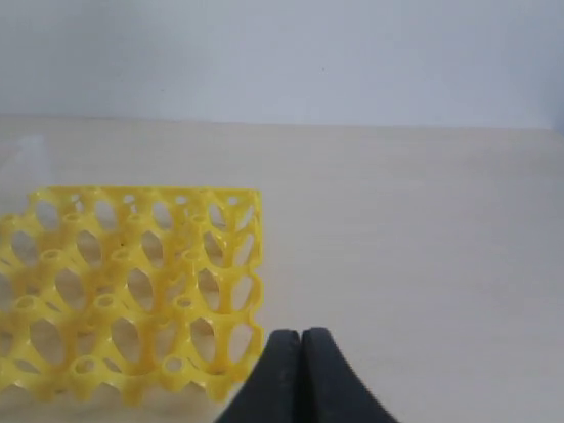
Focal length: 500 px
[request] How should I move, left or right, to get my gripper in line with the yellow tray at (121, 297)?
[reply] left
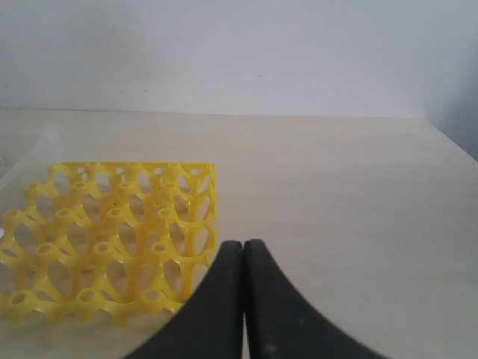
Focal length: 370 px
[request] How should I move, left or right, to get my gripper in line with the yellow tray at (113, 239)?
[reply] left
